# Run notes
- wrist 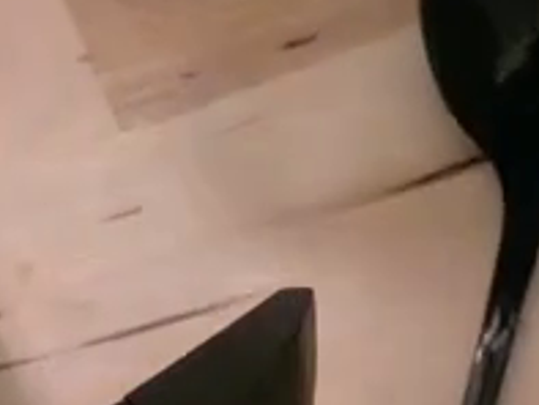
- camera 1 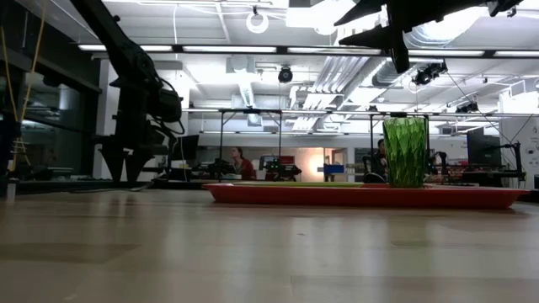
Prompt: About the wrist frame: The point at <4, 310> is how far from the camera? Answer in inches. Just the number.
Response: 5.7

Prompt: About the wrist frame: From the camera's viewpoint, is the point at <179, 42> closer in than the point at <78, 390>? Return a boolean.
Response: true

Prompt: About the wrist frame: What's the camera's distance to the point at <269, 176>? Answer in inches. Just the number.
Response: 4.9

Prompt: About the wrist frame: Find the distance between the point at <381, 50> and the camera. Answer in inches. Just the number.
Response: 4.5

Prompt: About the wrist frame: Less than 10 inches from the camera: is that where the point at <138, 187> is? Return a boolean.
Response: true

